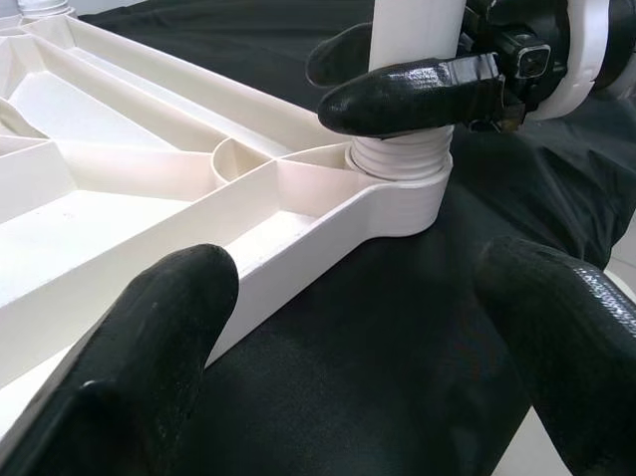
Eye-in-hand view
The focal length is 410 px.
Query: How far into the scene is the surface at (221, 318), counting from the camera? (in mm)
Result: 91 mm.
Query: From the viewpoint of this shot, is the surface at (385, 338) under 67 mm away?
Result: No.
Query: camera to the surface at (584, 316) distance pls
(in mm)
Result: 64 mm.
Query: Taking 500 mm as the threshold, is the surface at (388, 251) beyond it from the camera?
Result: No.
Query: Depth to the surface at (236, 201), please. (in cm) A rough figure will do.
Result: 18 cm.
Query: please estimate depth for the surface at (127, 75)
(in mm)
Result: 339 mm.
